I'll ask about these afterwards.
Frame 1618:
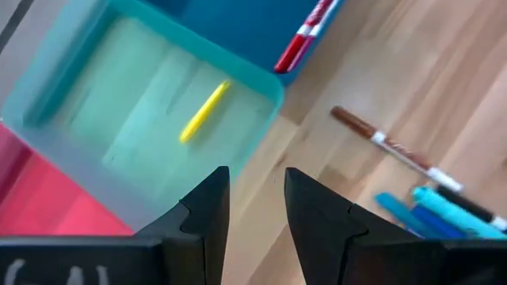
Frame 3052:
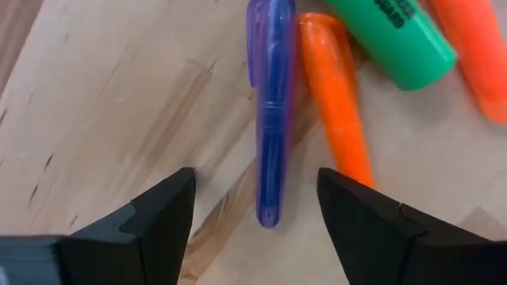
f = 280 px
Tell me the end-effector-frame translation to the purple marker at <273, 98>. 1 mm to the right, 36 mm up and 11 mm back, gripper frame.
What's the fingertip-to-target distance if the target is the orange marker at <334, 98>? Around 43 mm, I'd say.
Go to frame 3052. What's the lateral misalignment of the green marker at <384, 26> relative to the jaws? Probably 32 mm to the right.
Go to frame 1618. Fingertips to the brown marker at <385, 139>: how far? Distance is 216 mm.
